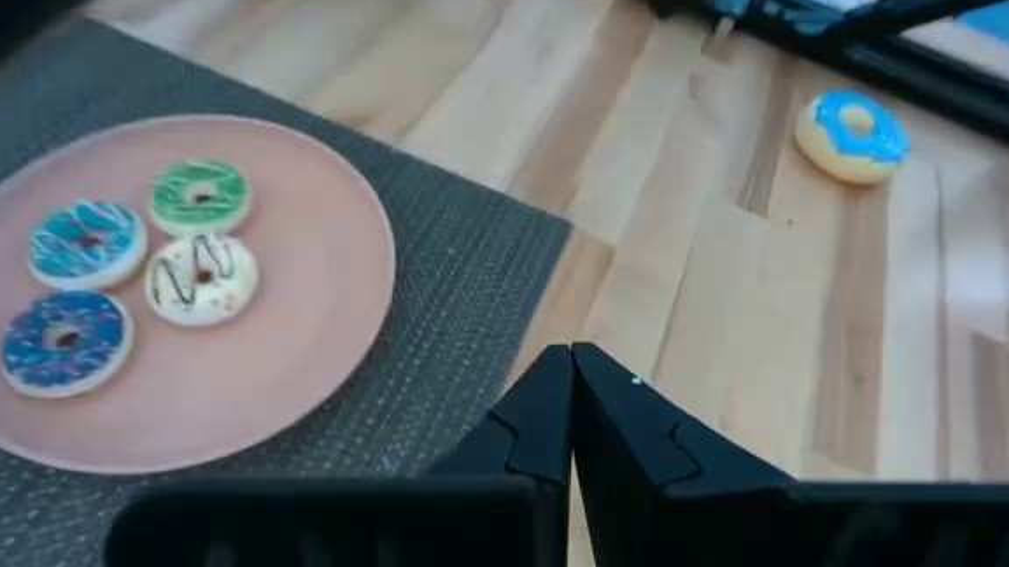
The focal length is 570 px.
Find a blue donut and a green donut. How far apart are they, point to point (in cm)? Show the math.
Blue donut: pixel (881, 146), depth ~ 42.5 cm
Green donut: pixel (200, 191), depth ~ 29.7 cm
Difference in the image plane ~ 44.4 cm
Depth difference = 42.5 - 29.7 = 12.8 cm
Total distance = sqrt(difference in the image plane**2 + depth difference**2) = sqrt(44.4**2 + 12.8**2) = 46.2 cm
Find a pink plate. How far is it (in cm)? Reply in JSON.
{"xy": [216, 384], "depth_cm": 26.1}
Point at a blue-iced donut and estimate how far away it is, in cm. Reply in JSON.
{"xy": [69, 336], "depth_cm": 24.6}
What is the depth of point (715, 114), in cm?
44.9
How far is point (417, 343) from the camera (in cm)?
29.8
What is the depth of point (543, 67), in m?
0.440
